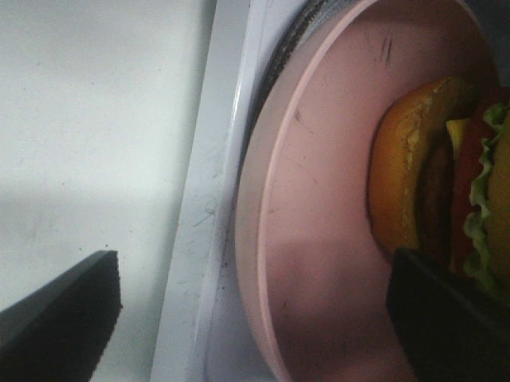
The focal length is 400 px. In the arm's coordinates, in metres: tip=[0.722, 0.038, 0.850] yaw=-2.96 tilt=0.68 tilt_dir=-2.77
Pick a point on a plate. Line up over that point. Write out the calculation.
Plate: at (319, 239)
Going straight down, the gripper lands at: (241, 270)
Error right in the image ~ 0.068 m
Error up in the image ~ -0.017 m, after correcting for the viewing angle (in raw pixels, the point is above the landing spot)
Image right, in the arm's axes = (cos(yaw), sin(yaw)) = (cos(-2.96), sin(-2.96)) = (-0.984, -0.181)
Image up, in the arm's axes = (-sin(yaw), cos(yaw)) = (0.181, -0.984)
Move = error right * image right + error up * image up = 0.068 * (-0.984, -0.181) + (-0.017) * (0.181, -0.984) = (-0.070, 0.004) m
Target = tip + move = (0.722, 0.038) + (-0.070, 0.004) = (0.652, 0.042) m
Length of the move = sqrt((-0.070)**2 + 0.004**2) = 0.070 m
Lined up before the move (within 0.02 m)? 0.070 >= 0.02, so no
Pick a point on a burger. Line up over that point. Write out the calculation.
Burger: at (429, 184)
Going straight down, the gripper lands at: (241, 270)
Error right in the image ~ 0.103 m
Error up in the image ~ 0.013 m
Image right, in the arm's axes = (cos(yaw), sin(yaw)) = (cos(-2.96), sin(-2.96)) = (-0.984, -0.181)
Image up, in the arm's axes = (-sin(yaw), cos(yaw)) = (0.181, -0.984)
Move = error right * image right + error up * image up = 0.103 * (-0.984, -0.181) + 0.013 * (0.181, -0.984) = (-0.099, -0.031) m
Target = tip + move = (0.722, 0.038) + (-0.099, -0.031) = (0.623, 0.007) m
Length of the move = sqrt((-0.099)**2 + (-0.031)**2) = 0.104 m
Lined up before the move (within 0.02 m)? 0.104 >= 0.02, so no
